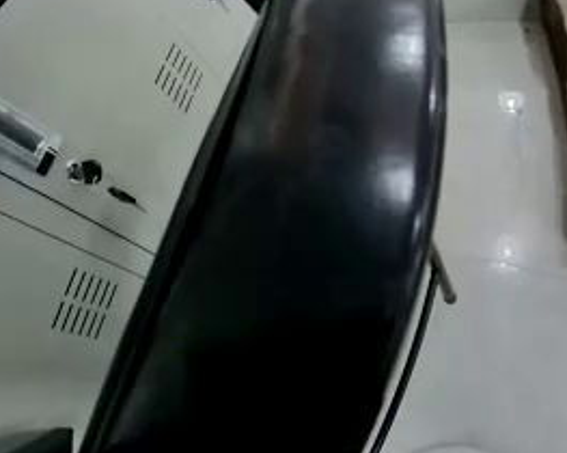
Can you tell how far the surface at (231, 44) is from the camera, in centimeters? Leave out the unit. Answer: 46.3
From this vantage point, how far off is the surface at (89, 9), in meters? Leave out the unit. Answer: 0.258
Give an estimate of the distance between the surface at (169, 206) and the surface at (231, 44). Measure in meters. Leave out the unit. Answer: 0.268
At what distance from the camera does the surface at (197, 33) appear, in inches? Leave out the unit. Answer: 15.6
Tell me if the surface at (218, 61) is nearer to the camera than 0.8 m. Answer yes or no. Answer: Yes
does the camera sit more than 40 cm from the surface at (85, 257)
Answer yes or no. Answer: No
